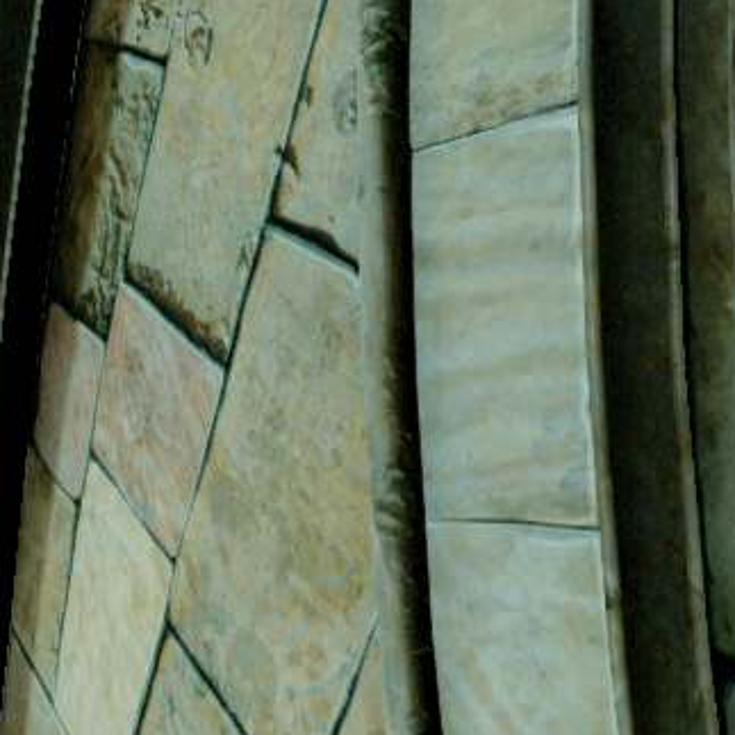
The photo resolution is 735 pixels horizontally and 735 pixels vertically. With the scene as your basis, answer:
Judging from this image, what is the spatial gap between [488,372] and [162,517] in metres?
1.19

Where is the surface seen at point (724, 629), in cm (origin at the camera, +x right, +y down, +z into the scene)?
(47, 34, 93)

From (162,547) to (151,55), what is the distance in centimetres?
134

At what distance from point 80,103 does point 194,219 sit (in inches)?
32.2

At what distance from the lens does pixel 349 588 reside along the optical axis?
143 centimetres

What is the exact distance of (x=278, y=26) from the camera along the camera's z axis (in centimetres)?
165

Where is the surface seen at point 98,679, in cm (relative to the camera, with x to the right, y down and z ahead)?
(-80, 93, 216)

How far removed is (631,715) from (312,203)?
1114 mm

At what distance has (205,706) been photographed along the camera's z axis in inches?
69.4

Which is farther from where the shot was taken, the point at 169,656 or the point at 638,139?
the point at 169,656

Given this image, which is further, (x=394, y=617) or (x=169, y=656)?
(x=169, y=656)

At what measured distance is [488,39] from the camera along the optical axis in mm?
1100

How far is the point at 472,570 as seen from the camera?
1078mm

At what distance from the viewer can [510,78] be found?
3.50 ft

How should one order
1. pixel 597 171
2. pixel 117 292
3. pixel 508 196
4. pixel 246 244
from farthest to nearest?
pixel 117 292 > pixel 246 244 > pixel 508 196 > pixel 597 171

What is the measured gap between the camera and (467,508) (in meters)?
1.09

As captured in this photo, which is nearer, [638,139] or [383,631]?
[638,139]

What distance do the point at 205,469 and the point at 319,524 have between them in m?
0.43

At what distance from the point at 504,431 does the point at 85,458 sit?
1.63 m

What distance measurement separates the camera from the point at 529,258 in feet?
3.39

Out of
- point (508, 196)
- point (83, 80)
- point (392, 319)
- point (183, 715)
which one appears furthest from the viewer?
point (83, 80)

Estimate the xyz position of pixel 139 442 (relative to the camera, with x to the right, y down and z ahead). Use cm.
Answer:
(-63, 21, 203)

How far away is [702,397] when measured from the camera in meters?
0.96
